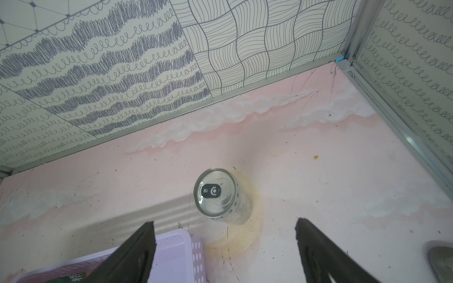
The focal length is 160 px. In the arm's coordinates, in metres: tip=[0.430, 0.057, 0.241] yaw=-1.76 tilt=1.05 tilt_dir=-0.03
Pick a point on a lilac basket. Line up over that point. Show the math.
Lilac basket: at (178, 262)
Where the gripper would land: (257, 241)
Offset right in the picture ≈ -0.148 m
Offset up in the picture ≈ -0.032 m
Picture right, in the arm's axes = (cos(yaw), sin(yaw)) = (cos(-1.76), sin(-1.76)) = (-0.188, -0.982)
Picture up, in the arm's axes = (-sin(yaw), cos(yaw)) = (0.982, -0.188)
Move = offset right × picture right + offset up × picture up = -0.148 × (-0.188, -0.982) + (-0.032) × (0.982, -0.188) = (-0.004, 0.151) m
New position = tip + move = (0.430, 0.057) + (-0.004, 0.151) = (0.426, 0.208) m
Length of the move = √((-0.004)² + 0.151²) = 0.151 m
Already lined up (within 0.02 m)? 0.151 ≥ 0.02, so no
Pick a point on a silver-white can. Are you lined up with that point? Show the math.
Silver-white can: at (222, 201)
Where the gripper would land: (257, 241)
Offset right in the picture ≈ -0.024 m
Offset up in the picture ≈ 0.032 m
Picture right, in the arm's axes = (cos(yaw), sin(yaw)) = (cos(-1.76), sin(-1.76)) = (-0.188, -0.982)
Picture up, in the arm's axes = (-sin(yaw), cos(yaw)) = (0.982, -0.188)
Move = offset right × picture right + offset up × picture up = -0.024 × (-0.188, -0.982) + 0.032 × (0.982, -0.188) = (0.036, 0.018) m
New position = tip + move = (0.430, 0.057) + (0.036, 0.018) = (0.466, 0.075) m
Length of the move = √(0.036² + 0.018²) = 0.040 m
Lined up (within 0.02 m)? 0.040 ≥ 0.02, so no
